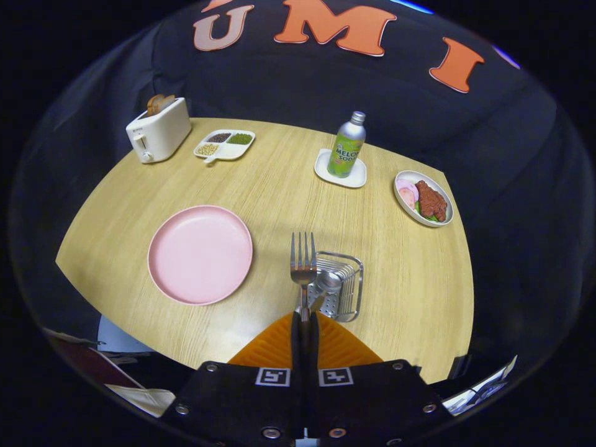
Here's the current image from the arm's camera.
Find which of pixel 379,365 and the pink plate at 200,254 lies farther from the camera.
The pink plate at 200,254
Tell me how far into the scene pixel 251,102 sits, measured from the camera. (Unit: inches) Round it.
Roughly 25 in
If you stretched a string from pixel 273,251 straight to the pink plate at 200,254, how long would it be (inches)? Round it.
Roughly 5 in
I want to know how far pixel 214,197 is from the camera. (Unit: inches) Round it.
Roughly 16 in
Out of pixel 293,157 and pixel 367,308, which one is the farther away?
Pixel 293,157
